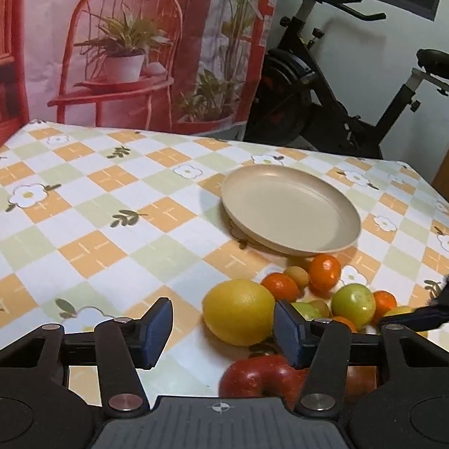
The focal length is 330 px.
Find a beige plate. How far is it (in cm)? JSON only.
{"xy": [285, 208], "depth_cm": 44.9}
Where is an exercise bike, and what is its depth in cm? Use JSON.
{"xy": [285, 111], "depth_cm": 145.7}
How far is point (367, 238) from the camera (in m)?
0.43
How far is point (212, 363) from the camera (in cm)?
25.7
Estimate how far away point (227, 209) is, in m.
0.39
